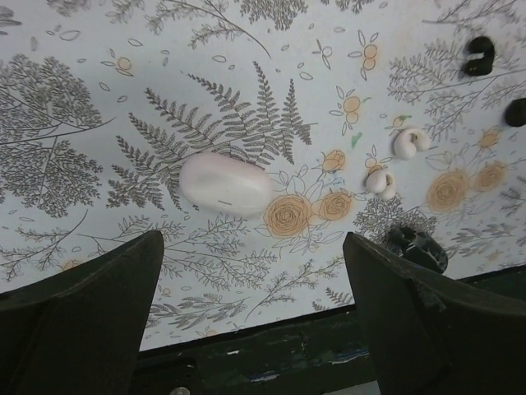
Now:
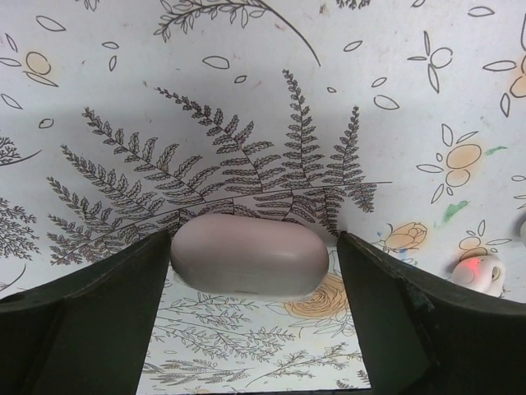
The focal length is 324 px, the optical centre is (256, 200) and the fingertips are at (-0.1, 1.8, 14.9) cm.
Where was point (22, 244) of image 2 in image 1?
[88, 192]
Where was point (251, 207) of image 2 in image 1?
[241, 147]
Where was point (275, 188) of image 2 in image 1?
[254, 132]
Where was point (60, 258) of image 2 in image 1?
[113, 201]
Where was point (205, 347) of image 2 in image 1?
[213, 278]
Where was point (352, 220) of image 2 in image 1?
[300, 151]
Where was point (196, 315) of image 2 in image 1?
[206, 245]
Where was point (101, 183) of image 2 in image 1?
[150, 137]
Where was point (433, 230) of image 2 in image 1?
[348, 155]
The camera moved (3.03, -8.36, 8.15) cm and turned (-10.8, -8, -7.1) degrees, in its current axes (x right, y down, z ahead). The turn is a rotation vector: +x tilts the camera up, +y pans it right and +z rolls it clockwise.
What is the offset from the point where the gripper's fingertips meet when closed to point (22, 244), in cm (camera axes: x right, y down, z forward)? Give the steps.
In image 1: (88, 192)
Lens distortion: small
Without the rotation = (88, 192) rotated by (10.8, 8, 7.1) degrees = (144, 115)
Disparity in y = 115 - 244 = -129 px
Pixels from centre = 115 - 200 = -85 px
Depth = (focal length * move down - pixels from centre * move ahead) / disparity = (324 * (-8.36) - (-85) * 8.15) / (-129) = (-2708.64 - (-692.75)) / (-129) = -2015.89 / (-129) = 15.6 cm
Right of the camera ≈ -11.4 cm
Down from the camera ≈ 2.2 cm
From the fingertips = (right, down, depth) - fingertips = (-11.4, 2.2, 15.6) - (-0.1, 1.8, 14.9) = (-11.3, 0.4, 0.7) cm
If I closed now, would that point be between the fingertips? no
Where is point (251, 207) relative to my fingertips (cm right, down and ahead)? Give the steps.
In image 1: (241, 147)
Lens distortion: small
Without the rotation = (241, 147) rotated by (10.8, 8, 7.1) degrees = (298, 82)
Disparity in y = 82 - 207 = -125 px
Pixels from centre = 82 - 200 = -118 px
Depth = (focal length * move down - pixels from centre * move ahead) / disparity = (324 * (-8.36) - (-118) * 8.15) / (-125) = (-2708.64 - (-961.7)) / (-125) = -1746.94 / (-125) = 14.0 cm
Right of the camera = (x - centre x) * depth / focal length = (251 - 256) * 14.0 / 324 = -0.2 cm
Down from the camera = (y - centre y) * depth / focal length = (207 - 200) * 14.0 / 324 = 0.3 cm
From the fingertips = (right, down, depth) - fingertips = (-0.2, 0.3, 14.0) - (-0.1, 1.8, 14.9) = (-0.1, -1.5, -0.9) cm
If I closed now, would that point be between the fingertips? maybe
